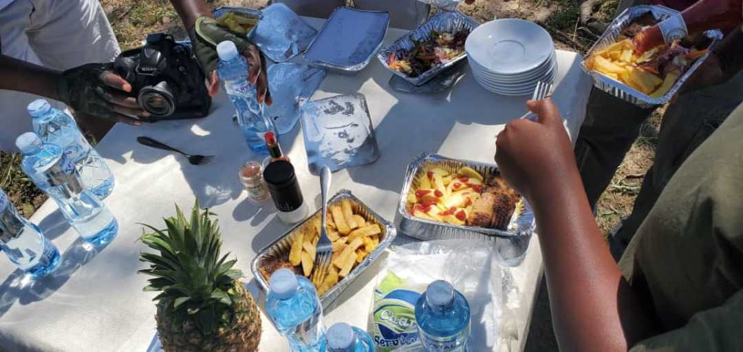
Looking at the plastic water bottle at 243,96 and the silver fork at 324,240, the one further back is the plastic water bottle.
Looking at the spot at pixel 170,302 and the meat dish in foil tray at 463,198, the one further back is the meat dish in foil tray at 463,198.
Looking at the aluminum foil tray at 354,273 and the spot at pixel 317,132, the one further back is the spot at pixel 317,132.
Looking at the spot at pixel 422,100 and the foil tray of fries at 345,239, the one further back is the spot at pixel 422,100.
The depth of the spot at pixel 318,235 is 39.5 in.
Taking depth into account, the aluminum foil tray at 354,273 and the meat dish in foil tray at 463,198 are 8.3 in apart.
The actual distance between the plastic water bottle at 243,96 and the foil tray of fries at 345,239 is close to 12.8 in.
